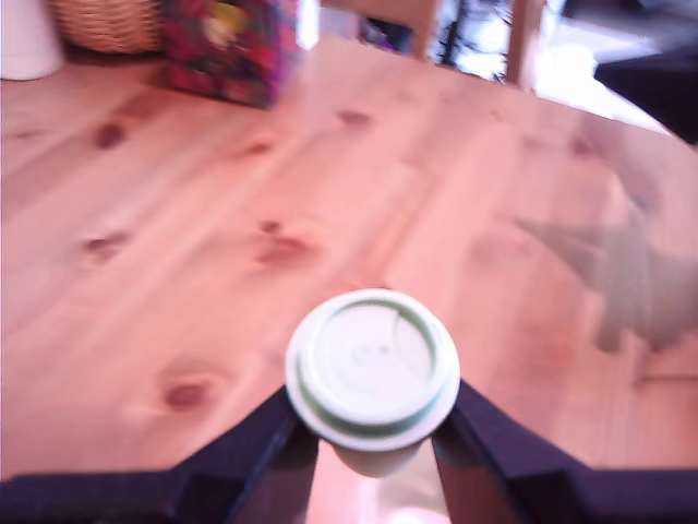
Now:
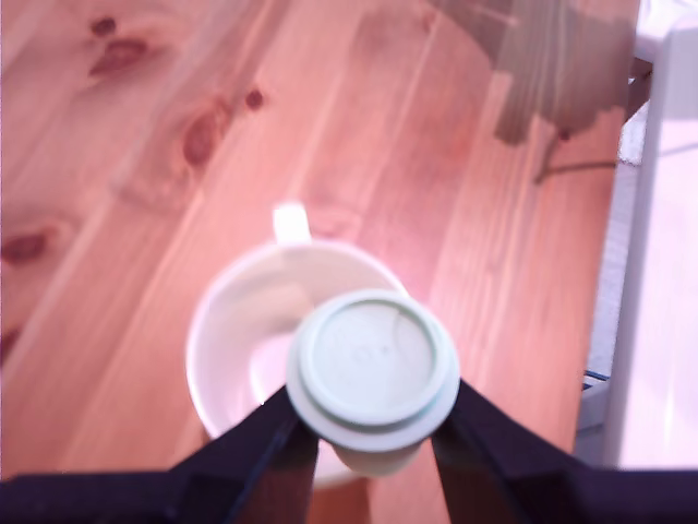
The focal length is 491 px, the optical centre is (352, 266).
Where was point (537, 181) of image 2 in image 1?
[636, 388]
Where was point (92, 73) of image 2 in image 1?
[259, 260]
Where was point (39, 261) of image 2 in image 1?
[196, 408]
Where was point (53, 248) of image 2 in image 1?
[209, 397]
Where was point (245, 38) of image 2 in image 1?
[379, 246]
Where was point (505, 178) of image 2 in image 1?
[606, 383]
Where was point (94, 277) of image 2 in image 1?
hidden
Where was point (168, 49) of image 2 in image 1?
[320, 249]
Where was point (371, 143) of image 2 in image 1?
[482, 338]
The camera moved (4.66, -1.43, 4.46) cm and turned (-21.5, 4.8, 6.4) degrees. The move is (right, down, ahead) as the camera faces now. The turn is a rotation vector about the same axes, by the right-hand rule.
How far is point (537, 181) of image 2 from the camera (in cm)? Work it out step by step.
Same point in image 1: (636, 388)
Lens distortion: small
With the camera's turn undone = (636, 388) rotated by (21.5, -4.8, -6.4) degrees = (582, 172)
Parallax in x = 582 − 537 = 45 px
Pixels from centre = 582 − 352 = 230 px
Depth = (focal length × move right − pixels from centre × move ahead) ÷ parallax = (491 × 4.66 − 230 × 4.46) ÷ 45 = (2288.06 − 1025.8) ÷ 45 = 1262.26 ÷ 45 = 28.1 cm
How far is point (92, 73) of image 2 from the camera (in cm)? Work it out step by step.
Same point in image 1: (259, 260)
Lens distortion: small
With the camera's turn undone = (259, 260) rotated by (21.5, -4.8, -6.4) degrees = (195, 78)
Parallax in x = 195 − 92 = 103 px
Pixels from centre = 195 − 352 = -157 px
Depth = (focal length × move right − pixels from centre × move ahead) ÷ parallax = (491 × 4.66 − (-157) × 4.46) ÷ 103 = (2288.06 − (-700.22)) ÷ 103 = 2988.28 ÷ 103 = 29.0 cm
